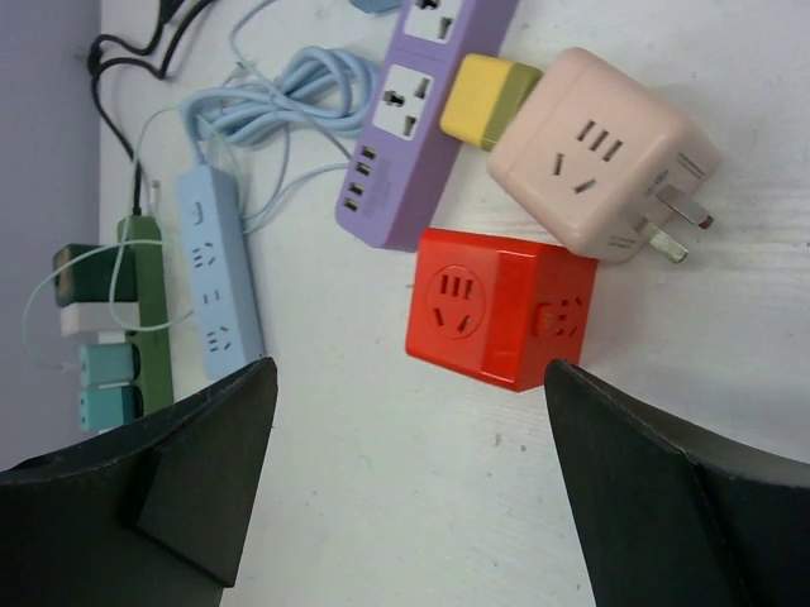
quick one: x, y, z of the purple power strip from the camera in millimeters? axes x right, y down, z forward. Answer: [5, -97, 253]
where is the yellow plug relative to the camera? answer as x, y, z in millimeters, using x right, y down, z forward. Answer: [34, -98, 232]
